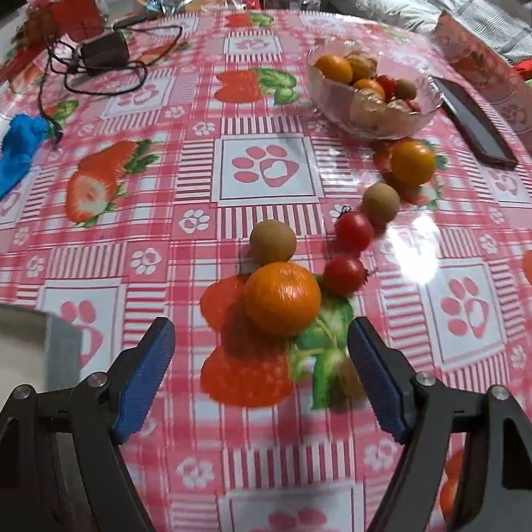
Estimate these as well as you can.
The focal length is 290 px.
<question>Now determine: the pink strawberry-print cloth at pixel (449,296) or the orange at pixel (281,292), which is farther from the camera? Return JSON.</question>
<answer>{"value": "pink strawberry-print cloth"}</answer>
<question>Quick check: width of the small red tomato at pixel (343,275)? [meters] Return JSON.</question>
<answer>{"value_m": 0.023}</answer>
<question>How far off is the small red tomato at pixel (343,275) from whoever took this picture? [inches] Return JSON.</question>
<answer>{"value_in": 5.8}</answer>
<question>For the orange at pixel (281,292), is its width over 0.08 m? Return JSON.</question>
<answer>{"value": false}</answer>
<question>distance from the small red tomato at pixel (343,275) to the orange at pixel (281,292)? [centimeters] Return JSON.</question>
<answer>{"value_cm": 4.0}</answer>
